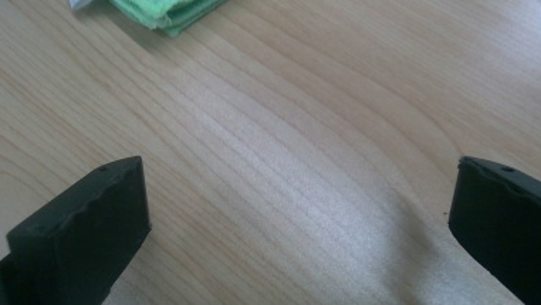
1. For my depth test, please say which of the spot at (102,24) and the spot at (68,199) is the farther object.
That's the spot at (102,24).
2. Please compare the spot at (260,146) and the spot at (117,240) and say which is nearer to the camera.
The spot at (117,240) is closer.
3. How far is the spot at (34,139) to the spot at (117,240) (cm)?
roughly 8.5 centimetres
